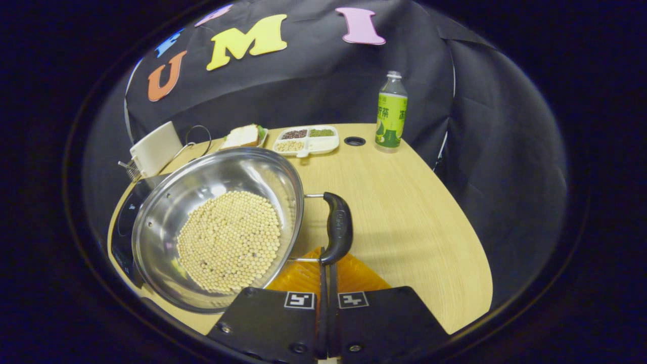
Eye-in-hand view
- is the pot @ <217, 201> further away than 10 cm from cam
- Yes
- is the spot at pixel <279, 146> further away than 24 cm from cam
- Yes
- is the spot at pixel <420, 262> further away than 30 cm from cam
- No
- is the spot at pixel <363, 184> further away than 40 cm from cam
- No
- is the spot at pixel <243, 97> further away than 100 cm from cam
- No
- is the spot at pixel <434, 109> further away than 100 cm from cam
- No
